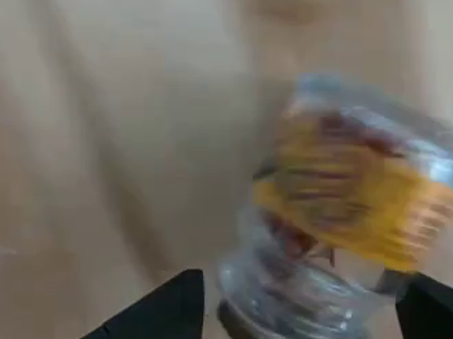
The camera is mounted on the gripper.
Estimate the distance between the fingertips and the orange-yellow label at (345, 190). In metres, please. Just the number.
0.030
